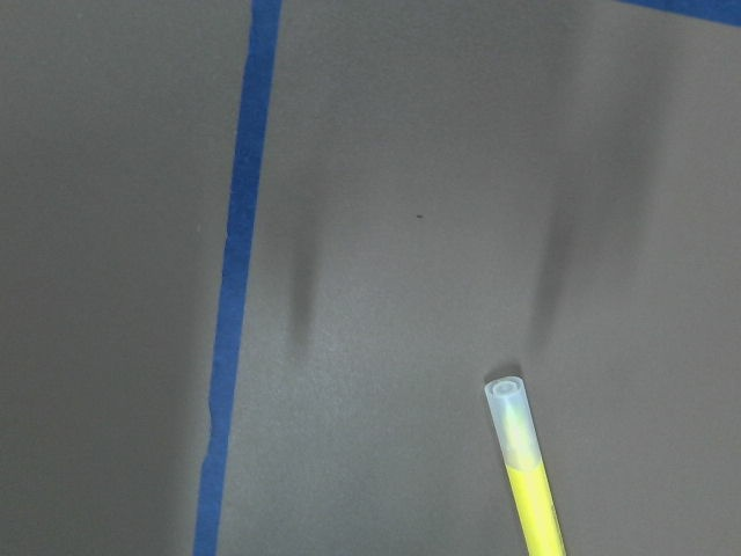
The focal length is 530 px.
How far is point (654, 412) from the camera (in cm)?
23.2
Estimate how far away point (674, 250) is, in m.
0.213
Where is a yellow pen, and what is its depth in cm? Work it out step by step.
Pixel: (507, 404)
Edges: (507, 473), (543, 464)
Size in pixels = √((543 − 507)² + (473 − 464)²) = 37 px
Real size ≈ 1.6 cm
Distance from the camera = focal length × real size / size in pixels = 530 × 1.6 / 37 = 22.9 cm
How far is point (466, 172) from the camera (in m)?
0.202
